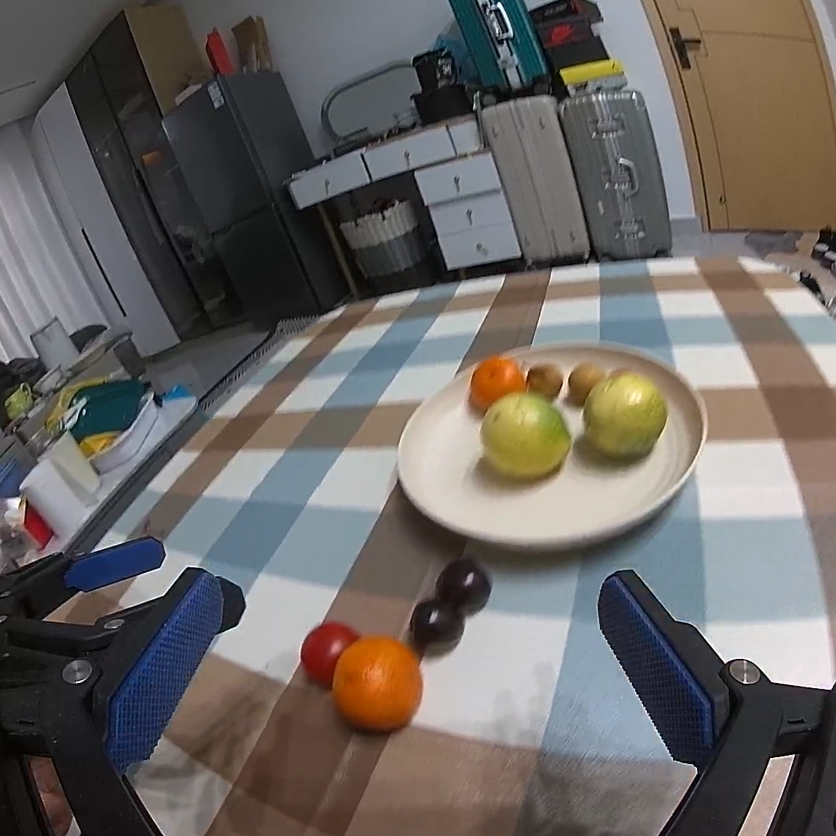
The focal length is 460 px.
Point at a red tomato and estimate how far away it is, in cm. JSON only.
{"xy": [326, 650], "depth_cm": 19.1}
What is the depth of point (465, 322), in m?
0.510
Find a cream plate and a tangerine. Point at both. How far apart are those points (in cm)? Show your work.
Cream plate: pixel (442, 468), depth ≈ 29.7 cm
Tangerine: pixel (496, 380), depth ≈ 31.7 cm
Gap across the image ≈ 7.2 cm
Depth gap = 31.7 - 29.7 = 2.0 cm
Straight-line distance = √(gap across the image² + depth gap²) = √(7.2² + 2.0²) = 7.5 cm
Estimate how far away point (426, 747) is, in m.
0.164
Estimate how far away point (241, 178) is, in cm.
197.0
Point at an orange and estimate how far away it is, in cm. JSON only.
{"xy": [378, 682], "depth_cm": 16.1}
